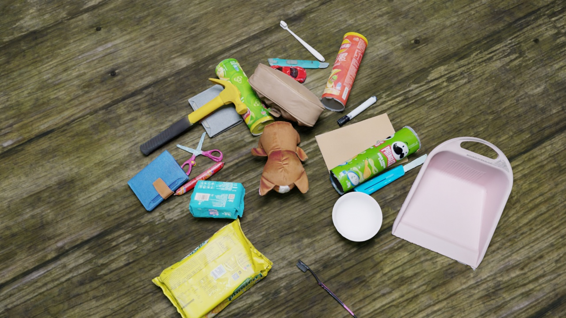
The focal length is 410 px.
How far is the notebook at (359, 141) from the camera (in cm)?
107.4
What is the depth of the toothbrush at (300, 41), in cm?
117.5
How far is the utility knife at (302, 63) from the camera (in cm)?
115.4
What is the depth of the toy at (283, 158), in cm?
101.3
